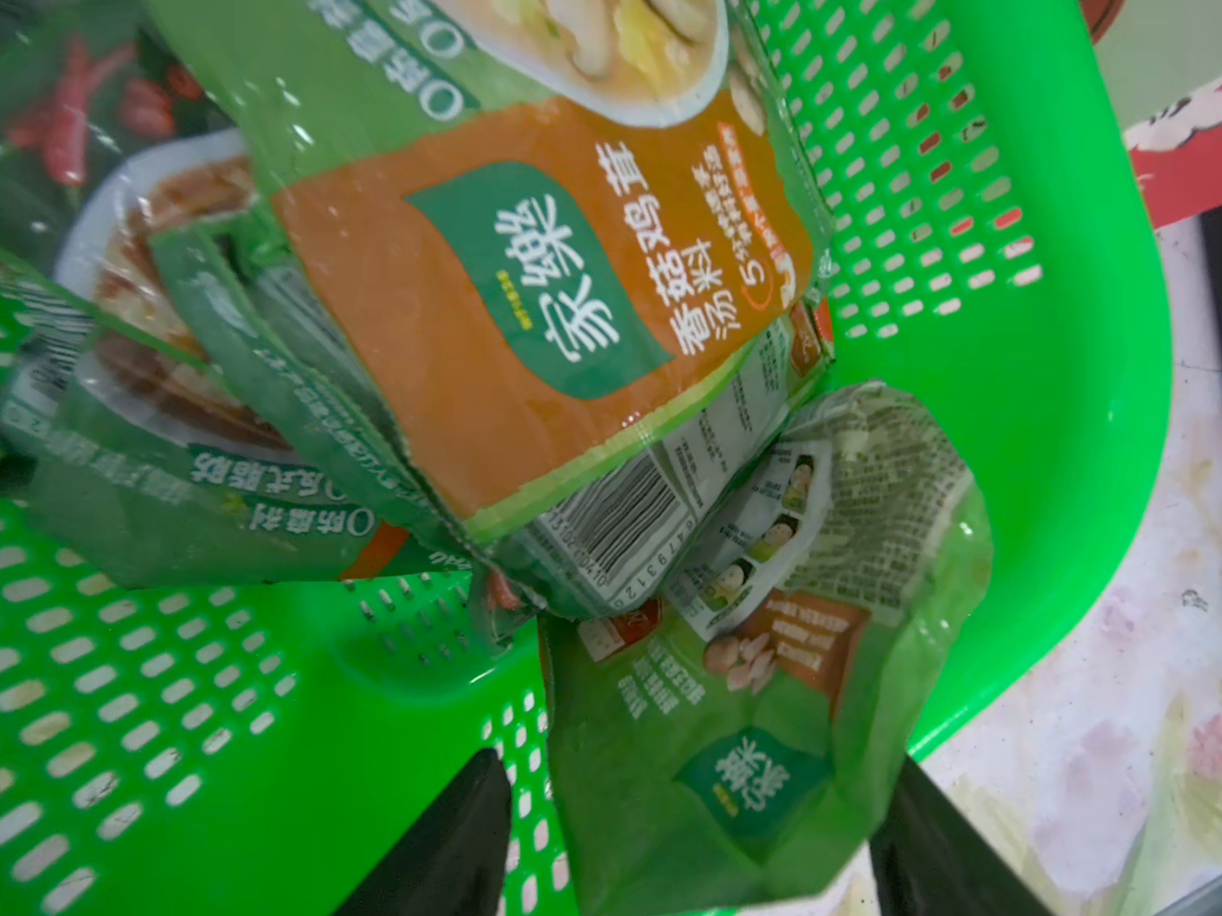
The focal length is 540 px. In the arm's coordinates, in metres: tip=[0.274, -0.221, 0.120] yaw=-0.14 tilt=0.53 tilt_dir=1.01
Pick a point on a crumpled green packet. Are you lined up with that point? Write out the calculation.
Crumpled green packet: pixel (762, 669)
Where the gripper would land: (688, 776)
Offset right in the picture ≈ 0.017 m
Offset up in the picture ≈ 0.014 m
Picture right, in the arm's axes = (cos(yaw), sin(yaw)) = (cos(-0.14), sin(-0.14)) = (0.990, -0.140)
Picture up, in the arm's axes = (-sin(yaw), cos(yaw)) = (0.140, 0.990)
Move = offset right × picture right + offset up × picture up = 0.017 × (0.990, -0.140) + 0.014 × (0.140, 0.990) = (0.019, 0.011) m
New position = tip + move = (0.274, -0.221) + (0.019, 0.011) = (0.293, -0.210) m
Distance to move = √(0.019² + 0.011²) = 0.022 m
Lined up (within 0.02 m)? 0.022 ≥ 0.02, so no
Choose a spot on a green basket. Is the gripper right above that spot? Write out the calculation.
Green basket: pixel (1054, 417)
Where the gripper would land: (688, 776)
Offset right in the picture ≈ 0.097 m
Offset up in the picture ≈ 0.063 m
Picture right, in the arm's axes = (cos(yaw), sin(yaw)) = (cos(-0.14), sin(-0.14)) = (0.990, -0.140)
Picture up, in the arm's axes = (-sin(yaw), cos(yaw)) = (0.140, 0.990)
Move = offset right × picture right + offset up × picture up = 0.097 × (0.990, -0.140) + 0.063 × (0.140, 0.990) = (0.105, 0.049) m
New position = tip + move = (0.274, -0.221) + (0.105, 0.049) = (0.379, -0.172) m
Distance to move = √(0.105² + 0.049²) = 0.116 m
Lined up (within 0.02 m)? 0.116 ≥ 0.02, so no
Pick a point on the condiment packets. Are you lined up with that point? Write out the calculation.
Condiment packets: pixel (544, 335)
Where the gripper would land: (688, 776)
Offset right in the picture ≈ -0.025 m
Offset up in the picture ≈ 0.074 m
Picture right, in the arm's axes = (cos(yaw), sin(yaw)) = (cos(-0.14), sin(-0.14)) = (0.990, -0.140)
Picture up, in the arm's axes = (-sin(yaw), cos(yaw)) = (0.140, 0.990)
Move = offset right × picture right + offset up × picture up = -0.025 × (0.990, -0.140) + 0.074 × (0.140, 0.990) = (-0.014, 0.077) m
New position = tip + move = (0.274, -0.221) + (-0.014, 0.077) = (0.260, -0.144) m
Distance to move = √((-0.014)² + 0.077²) = 0.078 m
Lined up (within 0.02 m)? 0.078 ≥ 0.02, so no
